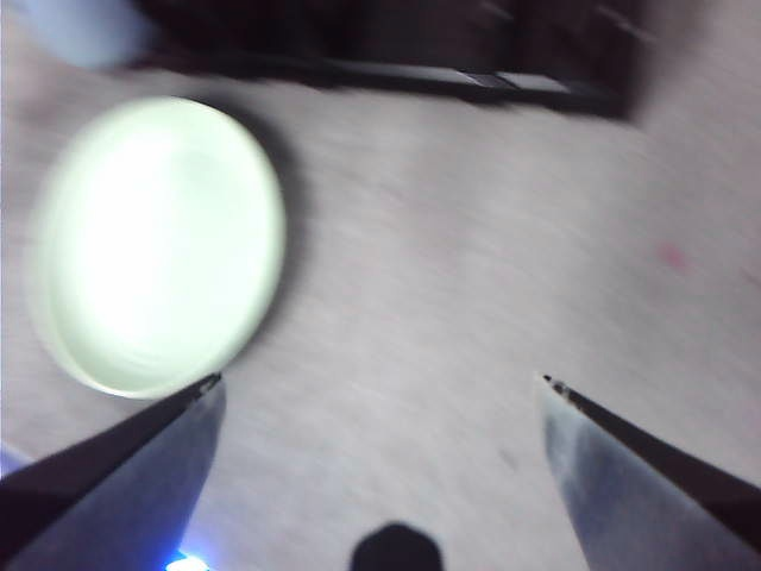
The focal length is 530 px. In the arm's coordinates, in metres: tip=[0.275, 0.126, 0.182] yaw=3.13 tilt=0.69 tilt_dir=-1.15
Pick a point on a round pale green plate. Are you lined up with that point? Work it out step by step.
Round pale green plate: at (157, 255)
Spot straight below the gripper: (489, 404)
Offset right in the image ≈ -0.232 m
Offset up in the image ≈ 0.103 m
Image right, in the arm's axes = (cos(yaw), sin(yaw)) = (cos(3.13), sin(3.13)) = (-1.000, 0.012)
Image up, in the arm's axes = (-sin(yaw), cos(yaw)) = (-0.012, -1.000)
Move = offset right · image right + offset up · image up = -0.232 · (-1.000, 0.012) + 0.103 · (-0.012, -1.000) = (0.231, -0.106) m
New position = tip + move = (0.275, 0.126) + (0.231, -0.106) = (0.506, 0.020) m
Length of the move = √(0.231² + (-0.106)²) = 0.254 m
Lined up (within 0.02 m)? 0.254 ≥ 0.02, so no
